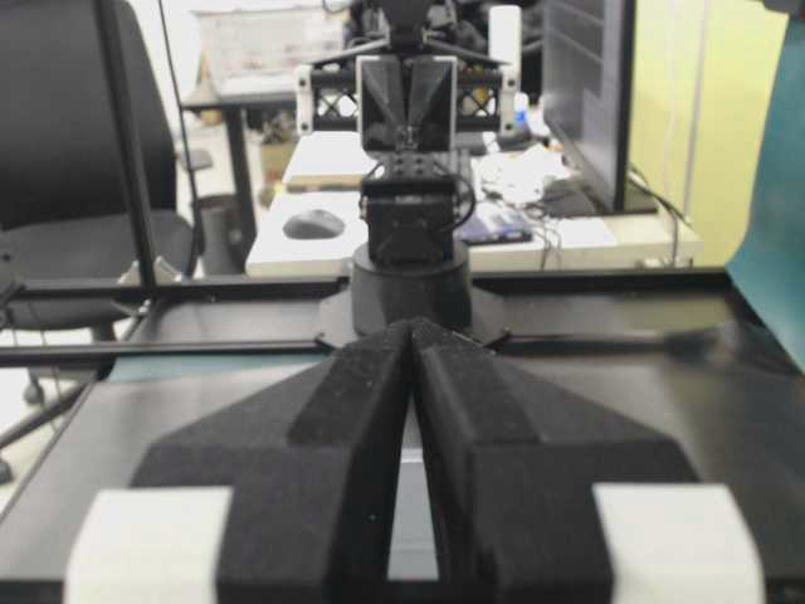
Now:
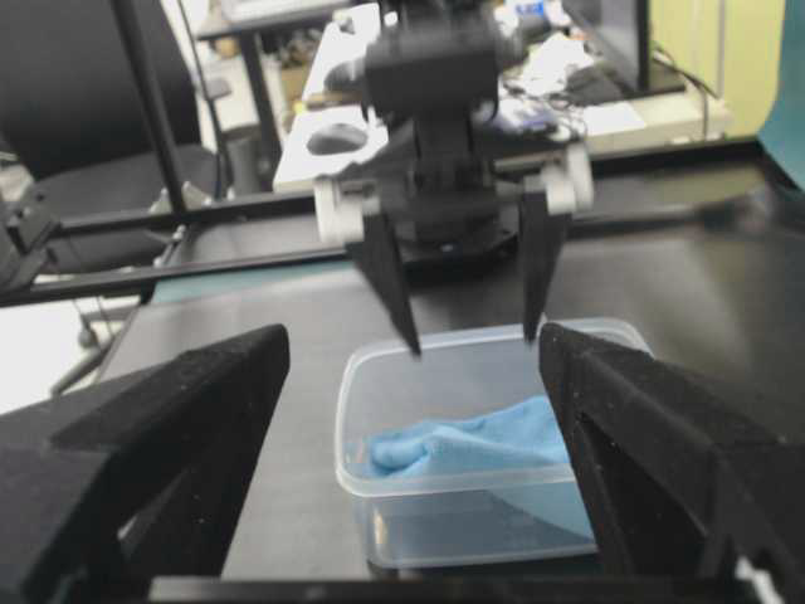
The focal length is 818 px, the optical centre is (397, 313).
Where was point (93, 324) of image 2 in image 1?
[41, 380]
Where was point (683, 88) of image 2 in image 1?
[655, 210]
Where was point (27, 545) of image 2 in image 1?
on the gripper
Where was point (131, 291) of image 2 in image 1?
[89, 364]
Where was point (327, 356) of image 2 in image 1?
hidden
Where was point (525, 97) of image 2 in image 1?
[502, 203]
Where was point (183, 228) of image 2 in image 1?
[149, 302]
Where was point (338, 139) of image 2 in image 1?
[316, 225]
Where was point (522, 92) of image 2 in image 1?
[500, 198]
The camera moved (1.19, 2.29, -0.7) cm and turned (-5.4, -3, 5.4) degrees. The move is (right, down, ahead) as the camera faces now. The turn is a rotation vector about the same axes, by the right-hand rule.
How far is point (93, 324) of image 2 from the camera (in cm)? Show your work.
Match in image 1: (41, 380)
Lens distortion: small
Corrected for the turn = (41, 380) rotated by (5.4, 3, -5.4) degrees = (96, 333)
Shift in y = 333 - 324 = 9 px, too small to triangulate
Estimated depth ≈ 212.8 cm
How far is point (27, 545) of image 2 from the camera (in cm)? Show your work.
Match in image 1: it moves with the camera, so can't triangulate
Estimated depth ≈ 8.0 cm
